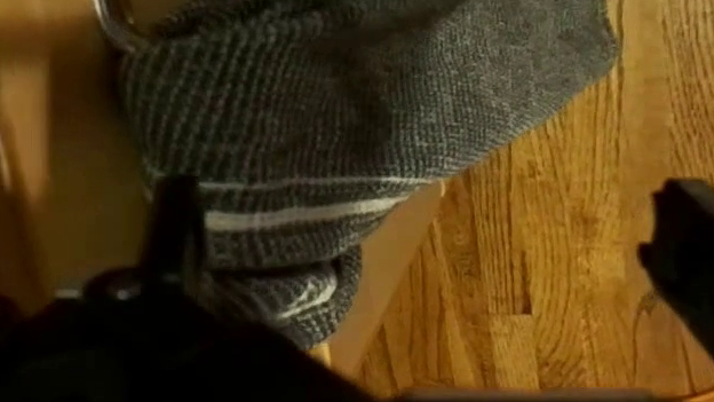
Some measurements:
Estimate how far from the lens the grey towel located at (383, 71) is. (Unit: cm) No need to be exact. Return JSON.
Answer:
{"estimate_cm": 29}
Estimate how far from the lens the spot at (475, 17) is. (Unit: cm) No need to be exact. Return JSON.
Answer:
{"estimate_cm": 36}
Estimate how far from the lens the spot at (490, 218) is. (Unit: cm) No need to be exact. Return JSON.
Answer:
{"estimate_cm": 106}
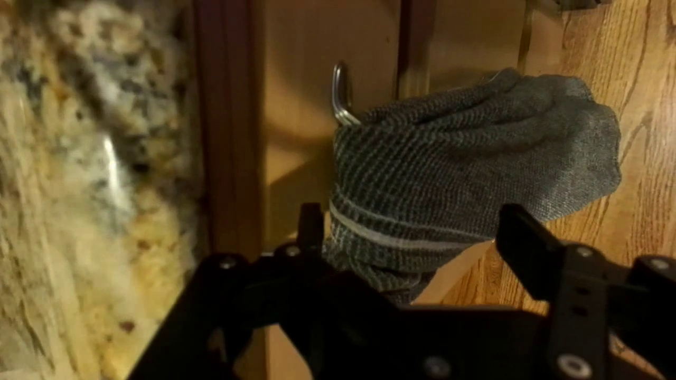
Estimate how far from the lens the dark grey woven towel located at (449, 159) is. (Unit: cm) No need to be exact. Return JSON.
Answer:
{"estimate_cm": 20}
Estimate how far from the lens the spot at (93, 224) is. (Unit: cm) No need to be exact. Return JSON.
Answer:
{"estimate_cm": 10}
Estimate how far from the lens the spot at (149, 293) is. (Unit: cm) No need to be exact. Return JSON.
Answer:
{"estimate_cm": 10}
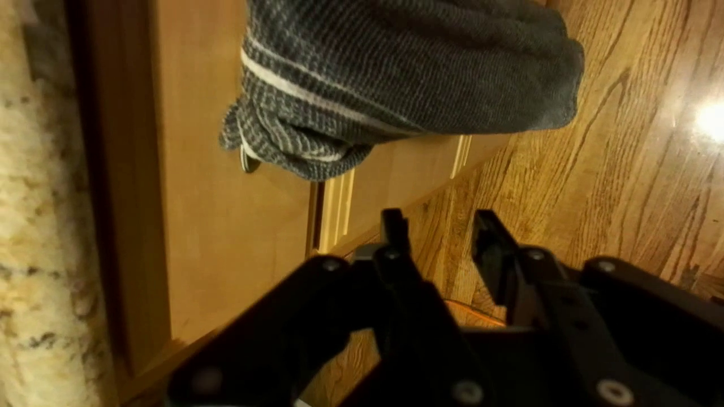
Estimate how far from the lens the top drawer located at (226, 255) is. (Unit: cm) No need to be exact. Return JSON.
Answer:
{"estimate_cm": 23}
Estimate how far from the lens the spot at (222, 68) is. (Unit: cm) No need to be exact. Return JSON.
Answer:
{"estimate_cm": 19}
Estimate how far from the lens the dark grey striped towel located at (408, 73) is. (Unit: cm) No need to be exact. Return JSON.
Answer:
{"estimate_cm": 23}
